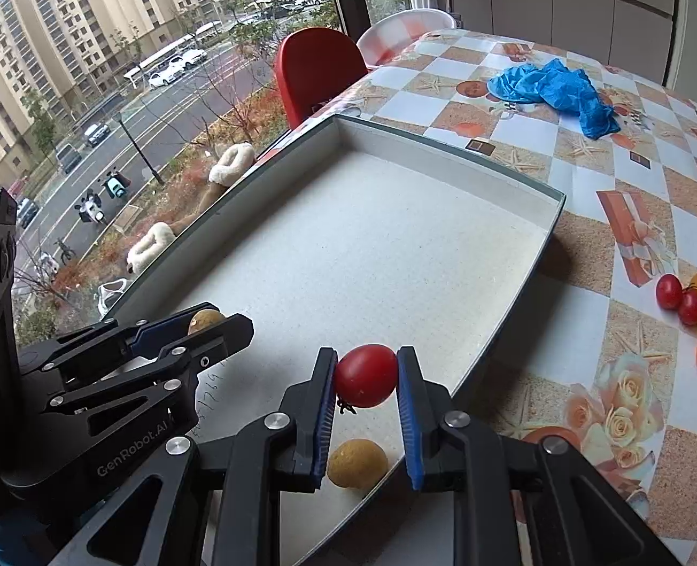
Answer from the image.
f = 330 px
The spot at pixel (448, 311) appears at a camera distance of 18.0cm.
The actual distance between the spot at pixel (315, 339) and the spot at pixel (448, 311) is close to 7.8cm.
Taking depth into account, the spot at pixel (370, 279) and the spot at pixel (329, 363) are 10.1cm apart.
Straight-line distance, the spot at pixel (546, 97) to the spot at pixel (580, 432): 33.2cm.
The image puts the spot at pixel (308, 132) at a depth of 25.9cm.
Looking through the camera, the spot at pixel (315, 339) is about 18.8cm away.
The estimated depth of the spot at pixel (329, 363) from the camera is 10.9cm.
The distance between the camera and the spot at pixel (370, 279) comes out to 20.3cm.
